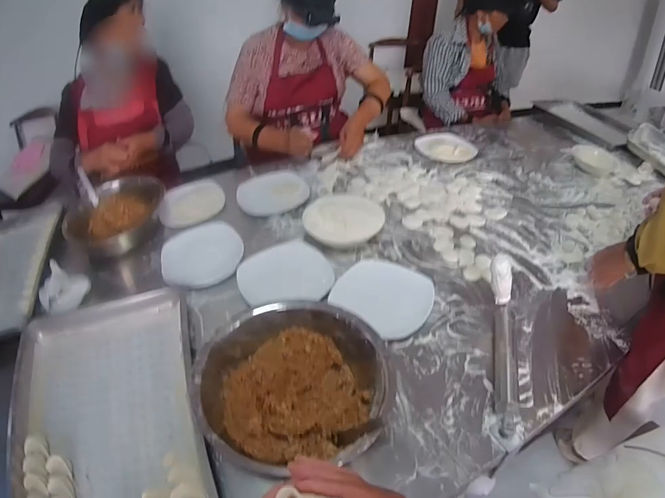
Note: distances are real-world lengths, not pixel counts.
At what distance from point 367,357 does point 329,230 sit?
297 millimetres

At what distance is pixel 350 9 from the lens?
202.8 cm

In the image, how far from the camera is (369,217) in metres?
0.859

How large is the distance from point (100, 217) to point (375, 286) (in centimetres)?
65.6

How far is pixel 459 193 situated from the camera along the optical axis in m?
1.029

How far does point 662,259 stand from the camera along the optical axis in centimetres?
46.3

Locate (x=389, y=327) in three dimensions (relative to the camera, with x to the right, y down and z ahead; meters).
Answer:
(0.095, 0.133, 0.693)

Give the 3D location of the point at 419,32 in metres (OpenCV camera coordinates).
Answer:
(0.456, -1.323, 2.255)

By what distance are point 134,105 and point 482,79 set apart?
4.378 ft

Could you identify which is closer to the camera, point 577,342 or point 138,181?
point 577,342

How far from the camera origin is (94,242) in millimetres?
873

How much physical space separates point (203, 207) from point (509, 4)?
1343 millimetres

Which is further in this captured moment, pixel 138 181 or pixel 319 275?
pixel 138 181

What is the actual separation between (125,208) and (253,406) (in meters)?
0.608

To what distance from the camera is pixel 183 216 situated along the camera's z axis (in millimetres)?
955

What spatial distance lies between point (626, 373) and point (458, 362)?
347 mm

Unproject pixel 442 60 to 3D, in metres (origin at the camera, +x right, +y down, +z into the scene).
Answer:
(0.401, -0.755, 1.487)

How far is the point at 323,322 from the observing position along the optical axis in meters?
0.649

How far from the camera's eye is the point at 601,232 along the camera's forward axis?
2.896 feet

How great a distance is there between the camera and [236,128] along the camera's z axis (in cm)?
123.0
